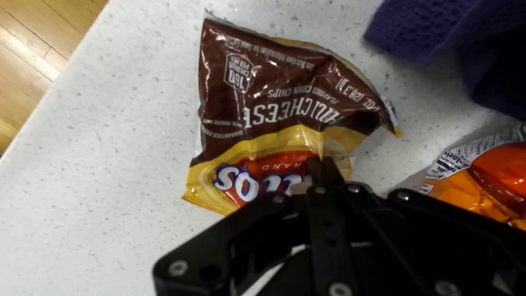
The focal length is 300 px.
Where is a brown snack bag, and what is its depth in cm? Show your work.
Pixel: (293, 108)
Endpoints: (198, 112), (401, 136)
Size in pixels = sqrt((401 - 198)^2 + (136 - 112)^2) = 204 px
Actual size: about 11.6 cm
Distance from the camera = focal length * actual size / size in pixels = 300 * 11.6 / 204 = 17.1 cm
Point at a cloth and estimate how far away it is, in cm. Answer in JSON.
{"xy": [419, 28], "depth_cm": 14.2}
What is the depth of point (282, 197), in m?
0.121
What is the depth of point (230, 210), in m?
0.176
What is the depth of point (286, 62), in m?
0.147
